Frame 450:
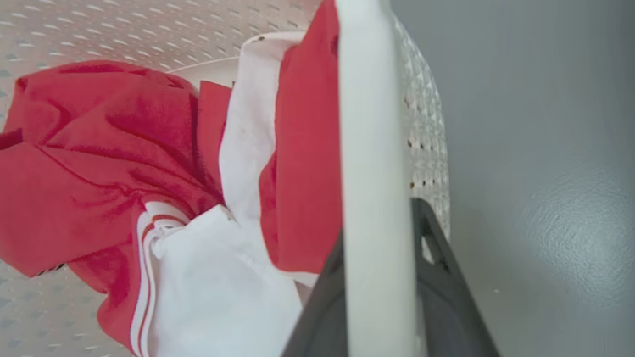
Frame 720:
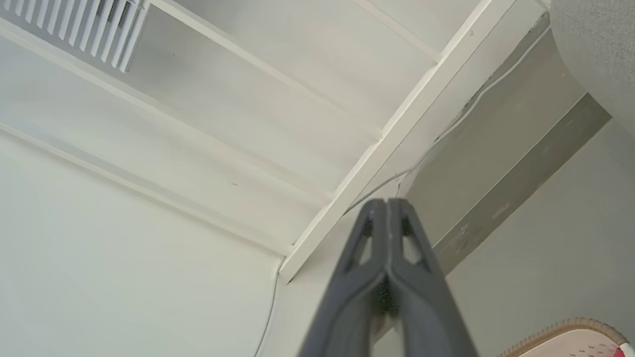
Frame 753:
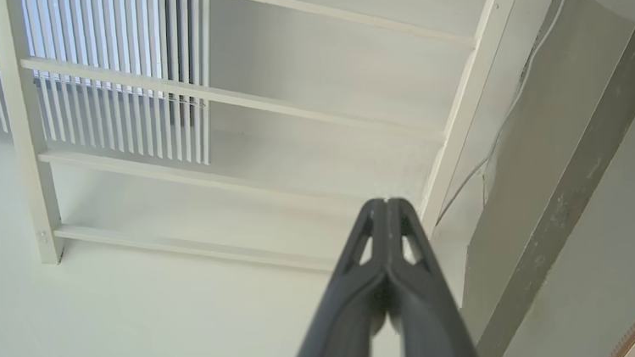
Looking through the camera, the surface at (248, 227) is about 108 cm away.
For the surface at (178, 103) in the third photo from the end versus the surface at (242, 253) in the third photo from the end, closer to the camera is the surface at (242, 253) in the third photo from the end.
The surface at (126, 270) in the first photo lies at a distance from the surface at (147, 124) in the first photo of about 7 cm.
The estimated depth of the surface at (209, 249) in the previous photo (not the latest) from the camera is 103 cm.
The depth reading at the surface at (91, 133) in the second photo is 97 cm.
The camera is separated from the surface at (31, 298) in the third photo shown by 102 cm.
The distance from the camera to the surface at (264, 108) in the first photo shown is 18 cm.
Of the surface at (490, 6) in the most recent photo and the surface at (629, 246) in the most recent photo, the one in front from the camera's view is the surface at (629, 246) in the most recent photo.
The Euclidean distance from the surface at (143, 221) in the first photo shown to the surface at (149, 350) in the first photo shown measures 6 cm.
